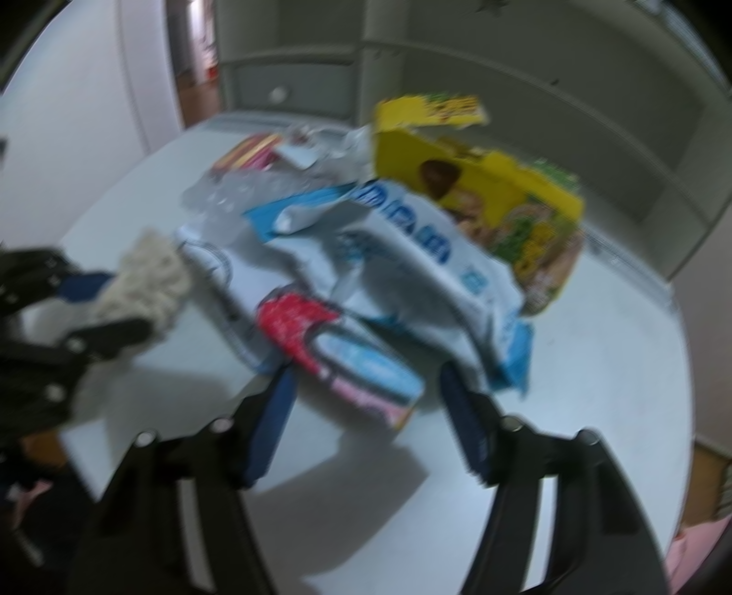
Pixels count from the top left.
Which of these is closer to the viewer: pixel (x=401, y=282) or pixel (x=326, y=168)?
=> pixel (x=401, y=282)
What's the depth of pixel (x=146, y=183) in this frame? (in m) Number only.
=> 0.239
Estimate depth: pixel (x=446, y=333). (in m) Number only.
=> 0.117
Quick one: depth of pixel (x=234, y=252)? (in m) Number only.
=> 0.126
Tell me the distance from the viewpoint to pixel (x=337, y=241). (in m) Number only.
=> 0.116
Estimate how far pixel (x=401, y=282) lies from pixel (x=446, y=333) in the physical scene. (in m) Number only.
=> 0.029
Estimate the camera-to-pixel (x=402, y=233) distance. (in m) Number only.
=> 0.103
